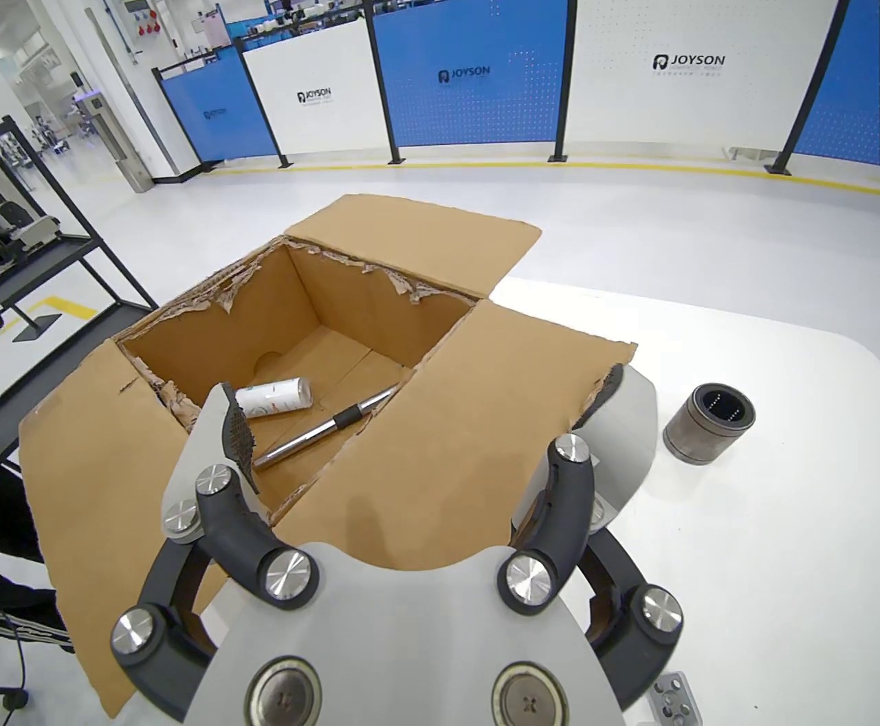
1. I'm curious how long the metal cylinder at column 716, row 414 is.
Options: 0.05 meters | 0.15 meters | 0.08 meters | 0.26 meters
0.08 meters
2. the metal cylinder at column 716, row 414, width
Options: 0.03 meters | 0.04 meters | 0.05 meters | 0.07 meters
0.05 meters
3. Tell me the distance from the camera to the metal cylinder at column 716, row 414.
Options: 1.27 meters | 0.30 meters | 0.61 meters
0.30 meters
